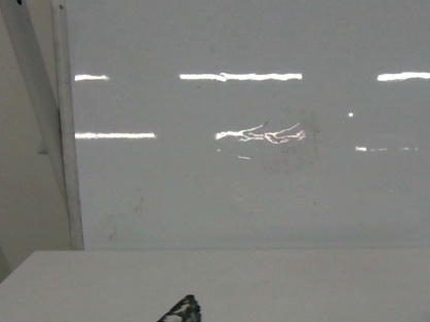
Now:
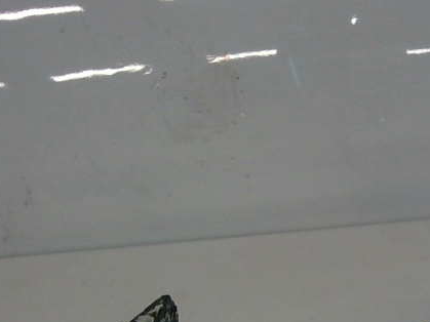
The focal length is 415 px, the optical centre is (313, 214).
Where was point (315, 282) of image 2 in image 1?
[368, 281]
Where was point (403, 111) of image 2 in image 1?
out of view
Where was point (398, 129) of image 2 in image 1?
[429, 179]
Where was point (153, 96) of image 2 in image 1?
[255, 138]
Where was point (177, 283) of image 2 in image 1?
[259, 276]
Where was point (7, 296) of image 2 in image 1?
[121, 277]
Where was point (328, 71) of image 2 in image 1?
[384, 133]
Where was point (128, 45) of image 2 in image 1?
[244, 101]
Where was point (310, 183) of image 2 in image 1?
[360, 213]
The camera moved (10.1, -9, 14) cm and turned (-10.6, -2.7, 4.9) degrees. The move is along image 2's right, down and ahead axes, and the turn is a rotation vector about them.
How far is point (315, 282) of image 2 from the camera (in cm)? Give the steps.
Same point in image 1: (368, 281)
Lens distortion: small
With the camera's turn undone = (368, 281) rotated by (10.6, 2.7, -4.9) degrees = (390, 198)
Disparity in y = 198 - 282 = -84 px
Pixels from centre = 198 - 214 = -16 px
Depth = (focal length * move down - pixels from centre * move ahead) / disparity = (415 * (-9) - (-16) * 14) / (-84) = (-3735 - (-224)) / (-84) = -3511 / (-84) = 41.8 cm
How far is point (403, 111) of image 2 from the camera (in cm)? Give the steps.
Same point in image 1: out of view, so can't triangulate
Depth: about 45.2 cm
